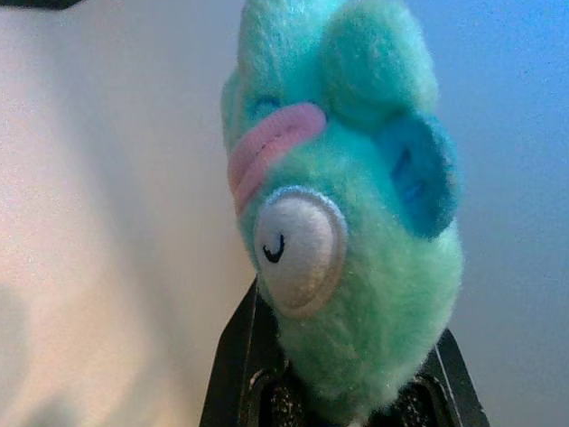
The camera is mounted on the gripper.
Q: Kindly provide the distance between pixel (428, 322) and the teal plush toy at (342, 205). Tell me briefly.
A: The distance of pixel (428, 322) from the teal plush toy at (342, 205) is about 2.3 cm.
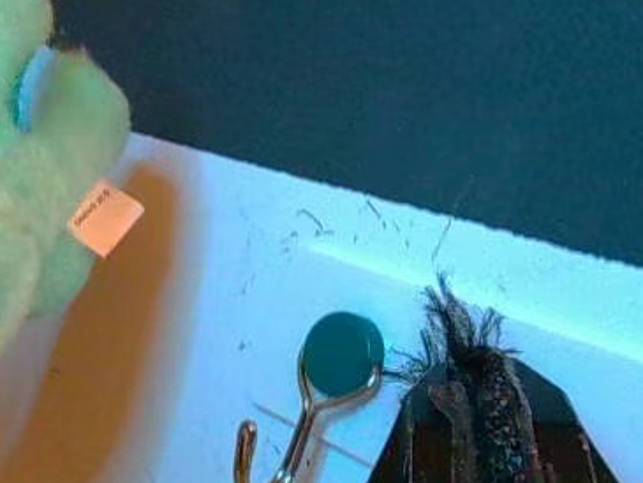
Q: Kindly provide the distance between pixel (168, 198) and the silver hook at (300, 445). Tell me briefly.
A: The distance of pixel (168, 198) from the silver hook at (300, 445) is about 8.3 cm.
